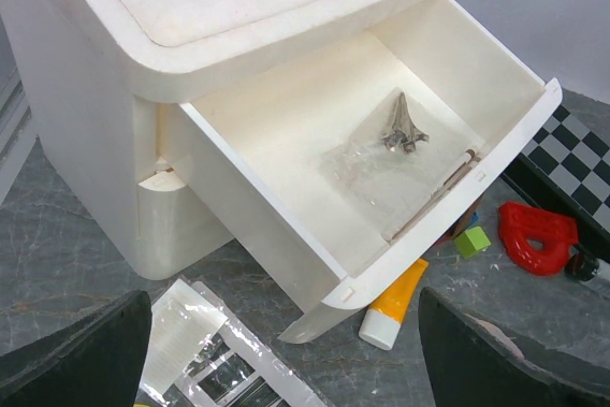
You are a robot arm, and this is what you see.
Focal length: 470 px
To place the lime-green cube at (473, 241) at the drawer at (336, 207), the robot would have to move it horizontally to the left in the image.
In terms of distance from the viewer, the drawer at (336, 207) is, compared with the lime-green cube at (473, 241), closer.
